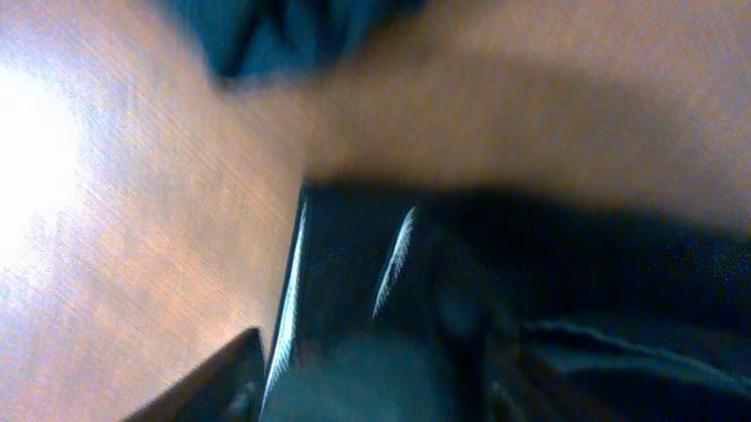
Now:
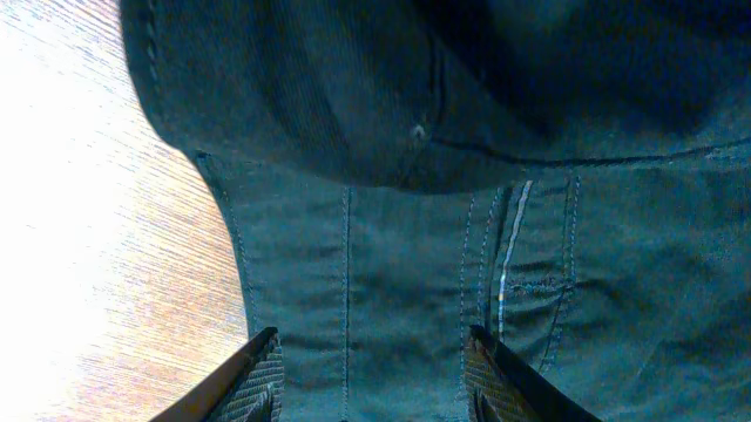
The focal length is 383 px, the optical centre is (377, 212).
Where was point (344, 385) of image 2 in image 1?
out of view
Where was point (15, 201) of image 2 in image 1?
[90, 285]
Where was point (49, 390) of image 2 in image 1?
out of view
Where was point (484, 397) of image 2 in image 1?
on the gripper
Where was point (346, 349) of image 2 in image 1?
out of view
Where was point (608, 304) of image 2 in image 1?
out of view
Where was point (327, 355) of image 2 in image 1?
out of view
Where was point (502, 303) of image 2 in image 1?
out of view
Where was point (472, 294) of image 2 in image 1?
out of view
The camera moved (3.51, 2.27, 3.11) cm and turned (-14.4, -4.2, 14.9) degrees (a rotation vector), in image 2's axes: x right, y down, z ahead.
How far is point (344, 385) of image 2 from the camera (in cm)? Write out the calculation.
Same point in image 1: out of view, so can't triangulate
Depth ≈ 19.4 cm
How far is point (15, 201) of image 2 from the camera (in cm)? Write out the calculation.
Same point in image 1: (90, 285)
Lens distortion: small
Without the rotation = (90, 285) rotated by (14.4, 4.2, -14.9) degrees = (154, 250)
Parallax in x = 154 − 15 = 139 px
Pixels from centre = 154 − 377 = -223 px
Depth = (focal length × move right − pixels from centre × move ahead) ÷ parallax = (383 × 3.51 − (-223) × 3.11) ÷ 139 = (1344.33 − (-693.53)) ÷ 139 = 2037.86 ÷ 139 = 14.7 cm
